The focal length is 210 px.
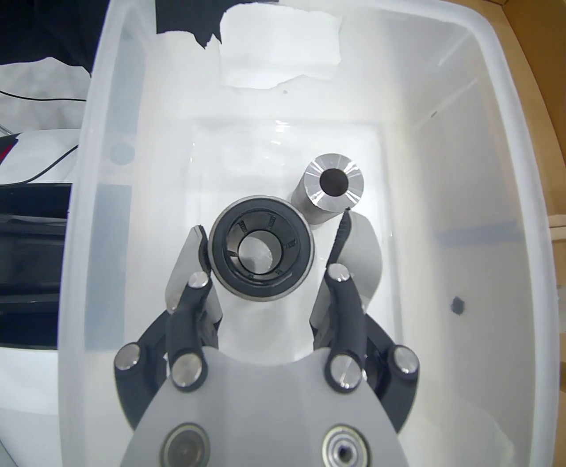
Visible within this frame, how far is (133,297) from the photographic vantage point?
6.24 inches

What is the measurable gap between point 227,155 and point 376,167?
13.2cm

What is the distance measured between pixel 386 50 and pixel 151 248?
0.212 meters

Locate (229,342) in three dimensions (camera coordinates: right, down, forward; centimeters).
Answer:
(-3.4, 8.9, 15.9)

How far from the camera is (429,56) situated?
0.124 m

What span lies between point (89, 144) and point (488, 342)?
0.202 meters

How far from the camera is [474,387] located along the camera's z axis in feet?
0.334

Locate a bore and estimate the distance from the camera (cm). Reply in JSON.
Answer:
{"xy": [329, 188], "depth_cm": 13.1}

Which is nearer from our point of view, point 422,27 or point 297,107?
point 422,27

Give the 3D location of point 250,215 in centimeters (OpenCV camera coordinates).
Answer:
(-1.3, -0.5, 10.8)

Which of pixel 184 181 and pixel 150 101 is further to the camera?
pixel 184 181

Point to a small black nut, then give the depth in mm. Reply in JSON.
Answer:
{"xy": [457, 304], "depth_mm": 117}

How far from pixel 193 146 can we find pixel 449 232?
19.9cm

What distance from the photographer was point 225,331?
16.0 centimetres

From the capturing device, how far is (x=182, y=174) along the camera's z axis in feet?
0.577

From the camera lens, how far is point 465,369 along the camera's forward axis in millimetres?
109

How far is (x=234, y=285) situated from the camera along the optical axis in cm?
9.8

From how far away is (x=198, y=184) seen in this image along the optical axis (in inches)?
6.93

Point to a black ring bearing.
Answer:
(261, 254)

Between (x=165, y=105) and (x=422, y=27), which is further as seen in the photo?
(x=165, y=105)
